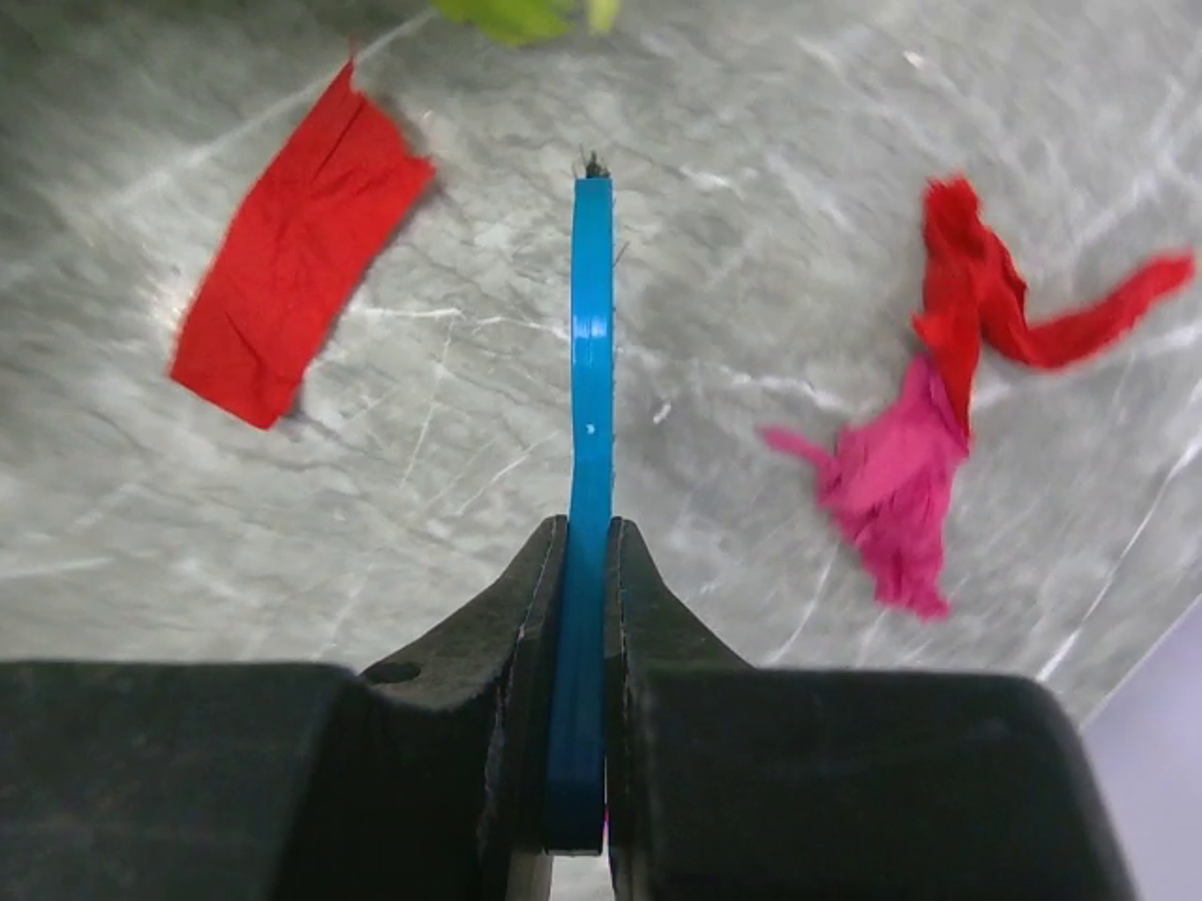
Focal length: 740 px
Prompt: Of the red strip and the brush, which lies nearer to the camera? Answer in a sentence.
Response: That would be the brush.

Prompt: How long is the red strip in actual size (millimeters)? Tell me briefly.
Response: 115 millimetres or so.

